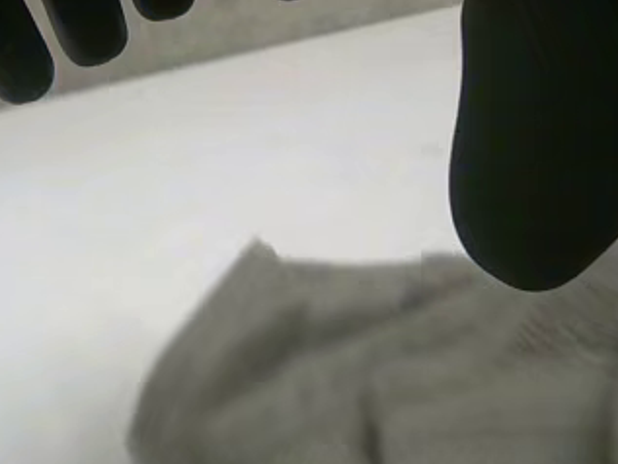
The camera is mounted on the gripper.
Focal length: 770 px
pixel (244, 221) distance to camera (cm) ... 46
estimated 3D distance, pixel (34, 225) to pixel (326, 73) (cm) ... 33
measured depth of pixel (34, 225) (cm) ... 48
